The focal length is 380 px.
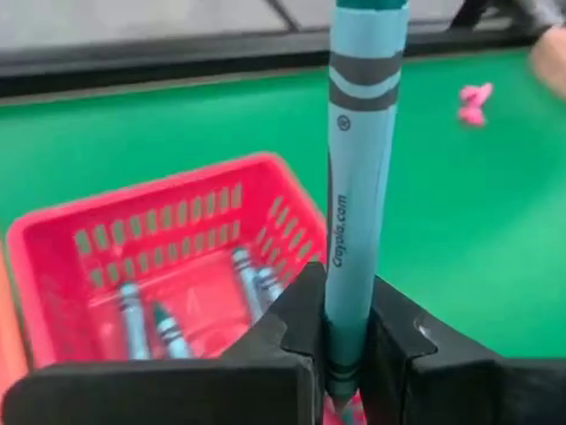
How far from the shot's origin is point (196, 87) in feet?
0.973

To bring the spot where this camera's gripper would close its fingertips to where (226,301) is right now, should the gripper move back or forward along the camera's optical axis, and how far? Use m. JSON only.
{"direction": "forward", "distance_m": 0.089}

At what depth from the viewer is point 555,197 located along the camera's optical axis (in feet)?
1.008

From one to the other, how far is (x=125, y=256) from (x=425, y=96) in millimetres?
301

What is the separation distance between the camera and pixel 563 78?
407 mm

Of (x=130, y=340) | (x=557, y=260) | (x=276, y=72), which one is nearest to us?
(x=130, y=340)

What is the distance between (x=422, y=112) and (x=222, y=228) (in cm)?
23.1

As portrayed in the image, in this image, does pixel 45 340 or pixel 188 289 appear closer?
pixel 45 340

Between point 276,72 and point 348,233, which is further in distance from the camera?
point 276,72

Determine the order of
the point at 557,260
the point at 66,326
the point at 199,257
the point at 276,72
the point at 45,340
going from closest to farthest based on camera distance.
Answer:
the point at 45,340
the point at 66,326
the point at 199,257
the point at 557,260
the point at 276,72

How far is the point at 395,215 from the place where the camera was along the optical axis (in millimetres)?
261

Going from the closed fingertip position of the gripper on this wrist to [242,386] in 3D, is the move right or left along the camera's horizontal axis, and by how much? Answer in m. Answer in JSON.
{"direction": "left", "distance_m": 0.019}

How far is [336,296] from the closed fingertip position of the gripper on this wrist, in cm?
3.7

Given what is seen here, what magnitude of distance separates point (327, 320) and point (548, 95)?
0.463 m

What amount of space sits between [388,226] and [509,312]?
9.3cm

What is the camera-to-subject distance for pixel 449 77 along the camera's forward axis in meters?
0.383

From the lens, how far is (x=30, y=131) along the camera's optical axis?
0.240 m

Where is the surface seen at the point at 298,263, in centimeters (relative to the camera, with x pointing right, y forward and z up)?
(0.8, 18.7, -2.5)

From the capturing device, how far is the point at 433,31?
1.332 feet

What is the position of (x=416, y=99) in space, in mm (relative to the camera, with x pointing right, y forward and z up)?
(124, 349, 104)

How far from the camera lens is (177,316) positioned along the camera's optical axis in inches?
7.42

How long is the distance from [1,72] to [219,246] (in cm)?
17.7

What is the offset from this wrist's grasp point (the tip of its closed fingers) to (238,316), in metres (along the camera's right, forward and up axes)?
(-0.038, 0.086, -0.033)

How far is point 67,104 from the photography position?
26.1 centimetres

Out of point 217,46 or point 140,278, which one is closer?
point 140,278

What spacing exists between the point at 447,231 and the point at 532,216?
85 millimetres

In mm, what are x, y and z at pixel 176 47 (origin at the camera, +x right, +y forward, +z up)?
(-81, 293, 124)
